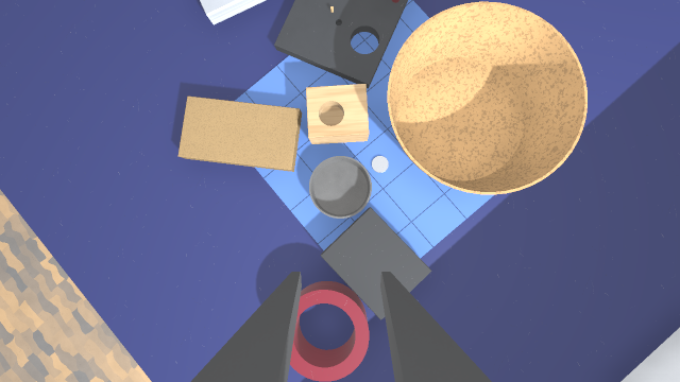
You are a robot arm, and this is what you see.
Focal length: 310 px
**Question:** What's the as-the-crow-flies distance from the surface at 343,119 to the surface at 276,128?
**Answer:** 9.3 cm.

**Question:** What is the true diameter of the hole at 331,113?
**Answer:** 3.3 cm.

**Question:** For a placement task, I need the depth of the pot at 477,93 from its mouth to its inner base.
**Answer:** 8.2 cm.

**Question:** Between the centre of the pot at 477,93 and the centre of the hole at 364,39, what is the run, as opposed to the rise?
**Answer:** 17.1 cm.

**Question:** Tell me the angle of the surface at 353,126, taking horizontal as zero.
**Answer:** 0 deg.

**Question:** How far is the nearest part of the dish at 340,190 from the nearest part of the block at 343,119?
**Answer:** 2.3 cm.

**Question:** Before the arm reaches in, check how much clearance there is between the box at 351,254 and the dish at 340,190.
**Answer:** 0.5 cm.

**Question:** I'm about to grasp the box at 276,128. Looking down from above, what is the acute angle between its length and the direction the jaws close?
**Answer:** 7 deg.

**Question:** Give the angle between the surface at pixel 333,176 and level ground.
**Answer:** 0 deg.

